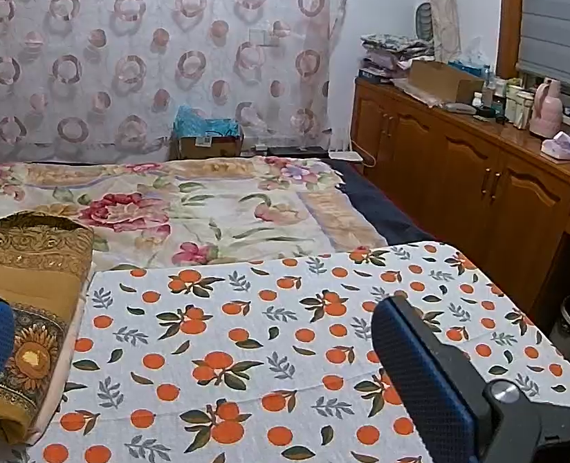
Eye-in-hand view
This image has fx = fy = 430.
sensor-to-point at x=426, y=32 distance	2.15 meters
foreground pick, the wooden sideboard at x=479, y=175 vs the point at x=441, y=223	the wooden sideboard at x=479, y=175
camera range gap the curtain at x=133, y=16 over the point at x=143, y=443	1.44 meters
the floral bedspread at x=203, y=210 camera depth	1.18 meters
